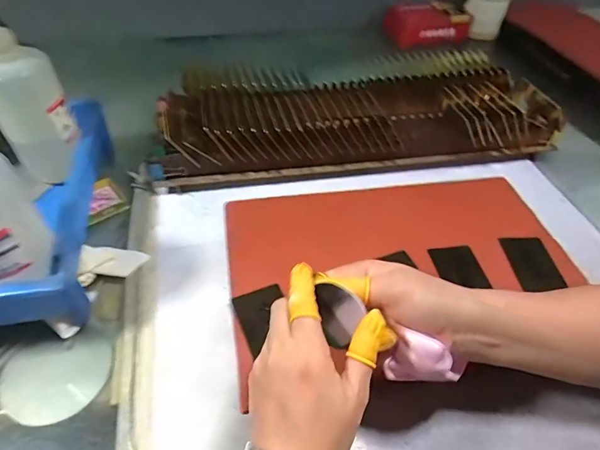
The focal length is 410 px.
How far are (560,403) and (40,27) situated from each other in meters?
1.567

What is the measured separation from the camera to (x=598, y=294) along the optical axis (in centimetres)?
31.1

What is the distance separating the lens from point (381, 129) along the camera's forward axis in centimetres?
51.3

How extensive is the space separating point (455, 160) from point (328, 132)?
199mm

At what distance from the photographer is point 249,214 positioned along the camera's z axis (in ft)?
1.746

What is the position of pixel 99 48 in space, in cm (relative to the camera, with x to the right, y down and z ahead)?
(-62.6, -55.3, 127.4)

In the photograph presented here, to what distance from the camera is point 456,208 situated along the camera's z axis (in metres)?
0.553

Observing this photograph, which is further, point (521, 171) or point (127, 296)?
point (521, 171)

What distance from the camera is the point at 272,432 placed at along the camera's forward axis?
0.235m

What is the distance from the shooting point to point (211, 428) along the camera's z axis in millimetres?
340

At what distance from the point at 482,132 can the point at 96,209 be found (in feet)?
1.661

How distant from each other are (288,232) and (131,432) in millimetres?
288

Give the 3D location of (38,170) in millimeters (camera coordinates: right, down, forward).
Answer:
(-310, -64, 483)

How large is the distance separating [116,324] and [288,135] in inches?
11.21

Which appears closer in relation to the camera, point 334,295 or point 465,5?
point 334,295

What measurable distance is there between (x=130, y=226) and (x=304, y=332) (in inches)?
13.13

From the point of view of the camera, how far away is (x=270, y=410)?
237mm

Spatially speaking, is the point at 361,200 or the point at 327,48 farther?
the point at 327,48

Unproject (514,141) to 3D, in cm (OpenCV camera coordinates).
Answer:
(29.8, -11.6, 56.7)

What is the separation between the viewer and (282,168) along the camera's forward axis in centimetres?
52.7

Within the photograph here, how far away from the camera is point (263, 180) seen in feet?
1.784

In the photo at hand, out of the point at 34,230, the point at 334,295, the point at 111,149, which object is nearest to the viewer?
the point at 334,295

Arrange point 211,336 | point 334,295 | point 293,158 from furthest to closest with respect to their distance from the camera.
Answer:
point 293,158 → point 211,336 → point 334,295
